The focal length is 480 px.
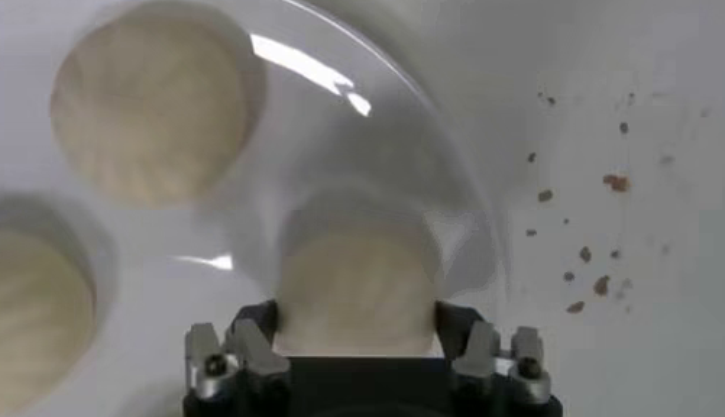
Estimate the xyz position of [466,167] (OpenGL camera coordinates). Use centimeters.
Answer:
(4.8, 1.9, -22.7)

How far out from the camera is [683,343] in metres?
0.278

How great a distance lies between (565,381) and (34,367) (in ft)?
0.861

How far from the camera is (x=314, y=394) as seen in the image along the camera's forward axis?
0.148m

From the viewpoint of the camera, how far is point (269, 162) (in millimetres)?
229

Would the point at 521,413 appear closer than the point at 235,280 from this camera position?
Yes

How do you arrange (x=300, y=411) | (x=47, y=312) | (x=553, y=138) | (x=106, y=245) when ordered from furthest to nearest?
(x=553, y=138), (x=106, y=245), (x=47, y=312), (x=300, y=411)

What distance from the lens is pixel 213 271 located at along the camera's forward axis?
23.2cm

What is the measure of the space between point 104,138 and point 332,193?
0.103m

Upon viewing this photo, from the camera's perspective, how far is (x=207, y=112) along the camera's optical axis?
7.52 inches

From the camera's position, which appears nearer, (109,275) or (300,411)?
(300,411)

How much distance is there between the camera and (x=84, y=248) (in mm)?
221

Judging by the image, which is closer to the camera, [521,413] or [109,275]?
[521,413]

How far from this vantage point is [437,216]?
235 millimetres

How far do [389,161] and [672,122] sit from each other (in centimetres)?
15.7

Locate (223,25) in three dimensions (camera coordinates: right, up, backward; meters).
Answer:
(-0.061, 0.081, -0.207)

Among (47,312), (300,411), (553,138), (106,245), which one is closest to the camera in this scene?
(300,411)

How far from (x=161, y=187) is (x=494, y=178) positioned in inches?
6.42

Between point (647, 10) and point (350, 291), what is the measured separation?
0.212m

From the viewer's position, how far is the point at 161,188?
0.200 m

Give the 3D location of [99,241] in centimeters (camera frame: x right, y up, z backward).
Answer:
(-12.6, -1.6, -22.2)

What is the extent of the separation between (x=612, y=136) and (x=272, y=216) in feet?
0.600

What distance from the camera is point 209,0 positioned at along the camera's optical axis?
0.202 meters
